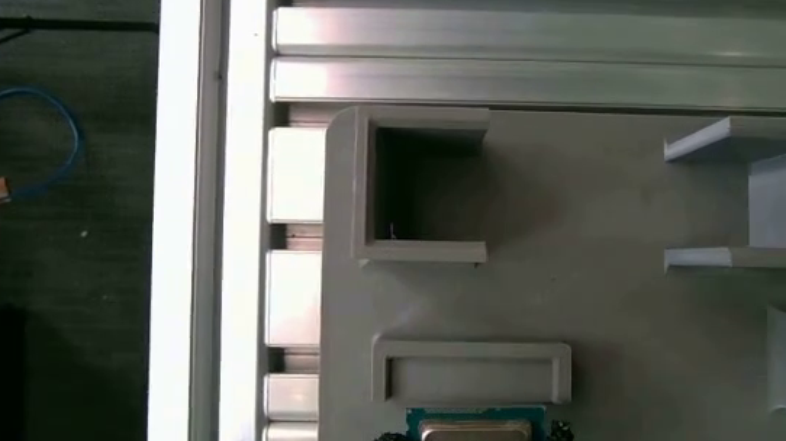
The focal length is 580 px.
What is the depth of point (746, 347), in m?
0.181
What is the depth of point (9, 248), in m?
1.031
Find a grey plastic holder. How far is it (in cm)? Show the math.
Location: (428, 373)
Opposite edges: (374, 369), (571, 376)
Size in pixels = √((571 - 374)² + (376 - 369)²) = 197 px
Real size ≈ 5.8 cm
Depth = focal length · real size / size in pixels = 580 · 5.8 / 197 = 17.1 cm
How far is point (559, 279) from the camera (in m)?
0.181
